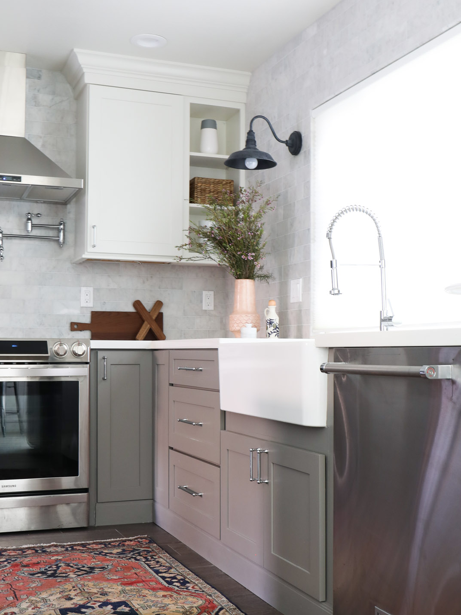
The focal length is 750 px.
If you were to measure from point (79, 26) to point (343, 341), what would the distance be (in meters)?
2.45

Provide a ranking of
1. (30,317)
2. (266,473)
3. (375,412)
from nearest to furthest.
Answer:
(375,412) → (266,473) → (30,317)

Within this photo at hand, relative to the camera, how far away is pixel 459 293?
84.2 inches

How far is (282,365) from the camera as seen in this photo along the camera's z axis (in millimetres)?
2413

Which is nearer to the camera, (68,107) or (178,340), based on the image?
(178,340)

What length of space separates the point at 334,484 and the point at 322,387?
11.2 inches

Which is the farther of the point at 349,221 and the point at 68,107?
the point at 68,107

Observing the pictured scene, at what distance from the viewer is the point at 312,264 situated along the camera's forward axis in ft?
11.8

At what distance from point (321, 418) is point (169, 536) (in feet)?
5.38

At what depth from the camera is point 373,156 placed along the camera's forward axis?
3204mm

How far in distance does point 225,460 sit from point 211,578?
0.45 metres

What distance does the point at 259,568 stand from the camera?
2.63m

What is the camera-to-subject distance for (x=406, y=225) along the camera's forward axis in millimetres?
2971

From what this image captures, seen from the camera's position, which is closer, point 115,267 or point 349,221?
point 349,221

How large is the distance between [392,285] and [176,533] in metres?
1.55

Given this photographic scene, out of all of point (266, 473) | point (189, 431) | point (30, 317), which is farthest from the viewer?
point (30, 317)

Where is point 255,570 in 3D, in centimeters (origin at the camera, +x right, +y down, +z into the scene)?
(9, 94, 267)

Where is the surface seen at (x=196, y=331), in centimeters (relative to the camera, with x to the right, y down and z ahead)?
(-21, 15, 455)

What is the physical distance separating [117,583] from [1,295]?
193 cm

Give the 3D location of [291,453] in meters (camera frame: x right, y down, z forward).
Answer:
(0.20, 0.47, 2.40)

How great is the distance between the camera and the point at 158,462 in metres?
3.83

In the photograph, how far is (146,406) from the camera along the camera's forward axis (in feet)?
12.8

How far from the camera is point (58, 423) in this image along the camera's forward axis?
377cm
